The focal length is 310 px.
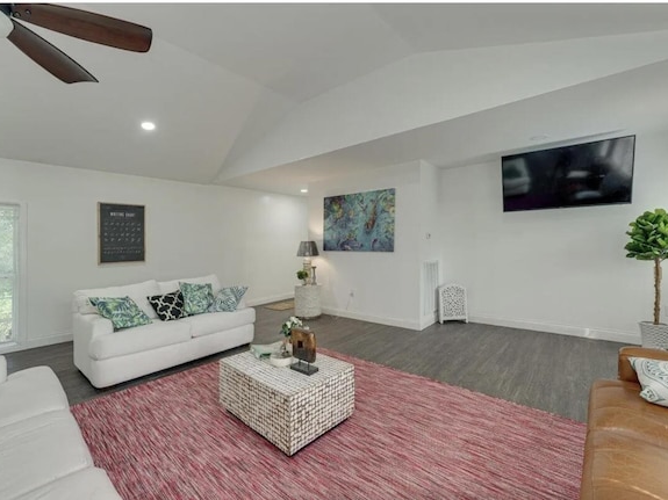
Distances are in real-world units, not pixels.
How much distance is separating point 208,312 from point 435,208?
3.56 meters

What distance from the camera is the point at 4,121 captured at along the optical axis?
346cm

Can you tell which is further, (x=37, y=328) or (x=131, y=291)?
(x=37, y=328)

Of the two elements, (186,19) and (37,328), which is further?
(37,328)

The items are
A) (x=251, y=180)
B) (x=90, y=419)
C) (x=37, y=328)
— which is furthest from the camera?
(x=251, y=180)

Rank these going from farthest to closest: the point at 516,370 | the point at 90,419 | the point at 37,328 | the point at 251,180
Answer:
the point at 251,180, the point at 37,328, the point at 516,370, the point at 90,419

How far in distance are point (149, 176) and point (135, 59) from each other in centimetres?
249

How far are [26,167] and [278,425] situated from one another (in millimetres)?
4737

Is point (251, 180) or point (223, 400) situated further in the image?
point (251, 180)

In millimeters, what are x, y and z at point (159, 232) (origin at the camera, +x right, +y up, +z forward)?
(-2875, 289, 5324)

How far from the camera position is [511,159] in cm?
406

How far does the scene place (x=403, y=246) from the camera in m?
4.64

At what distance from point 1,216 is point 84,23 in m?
3.77

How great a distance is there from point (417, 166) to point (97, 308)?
410 cm

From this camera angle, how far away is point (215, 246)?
6.03 m

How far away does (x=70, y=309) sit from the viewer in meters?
4.48

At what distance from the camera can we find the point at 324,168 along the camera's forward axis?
4.79 metres

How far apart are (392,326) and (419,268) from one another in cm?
98

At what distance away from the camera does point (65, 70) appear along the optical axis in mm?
2082

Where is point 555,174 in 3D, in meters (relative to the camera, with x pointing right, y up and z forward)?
(2.77, 0.94, 3.77)

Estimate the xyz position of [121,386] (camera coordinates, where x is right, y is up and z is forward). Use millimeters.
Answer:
(-1883, -1220, 2870)

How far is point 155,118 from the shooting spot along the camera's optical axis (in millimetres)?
3891

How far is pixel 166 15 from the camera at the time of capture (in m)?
2.51
